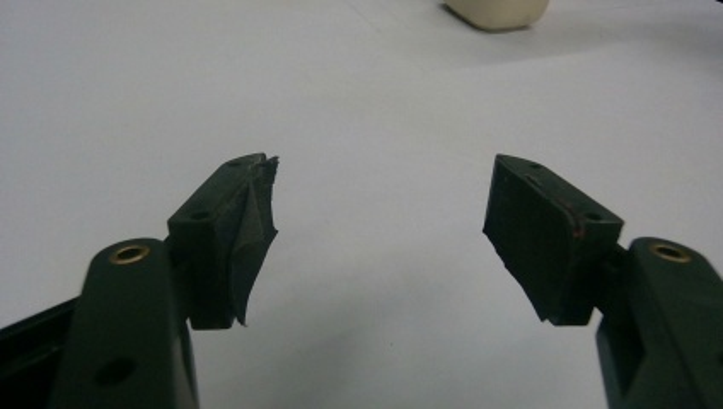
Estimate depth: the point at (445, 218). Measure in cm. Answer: I'd say 17.6 cm.
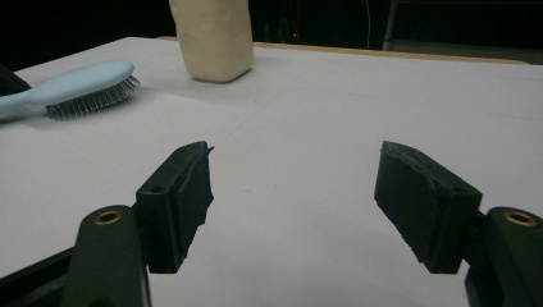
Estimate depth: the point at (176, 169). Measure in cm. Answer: I'd say 7.8 cm.
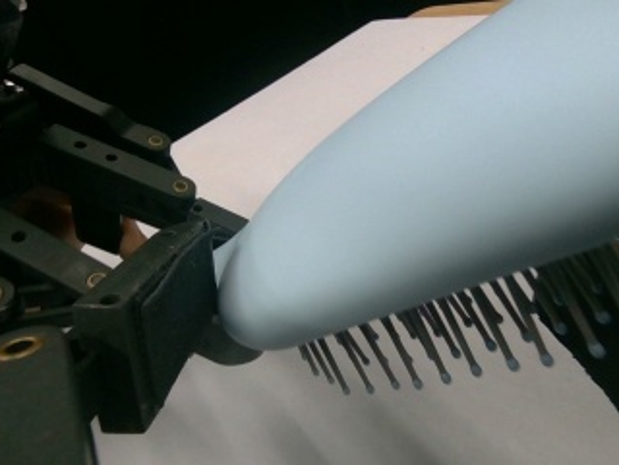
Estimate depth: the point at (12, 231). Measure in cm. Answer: I'd say 9.6 cm.
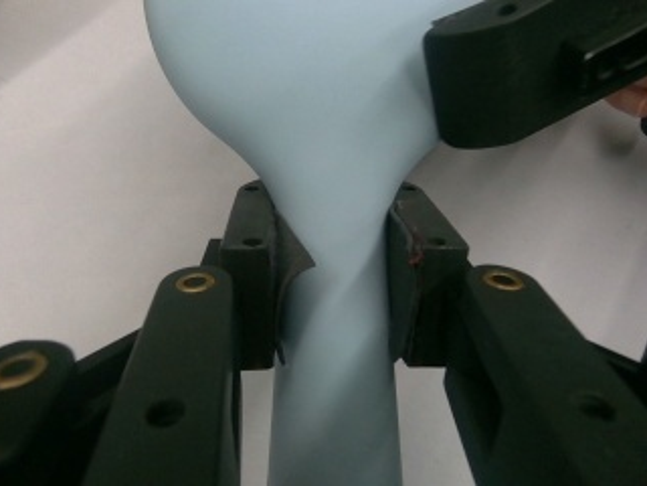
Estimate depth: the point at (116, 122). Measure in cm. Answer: I'd say 18.1 cm.
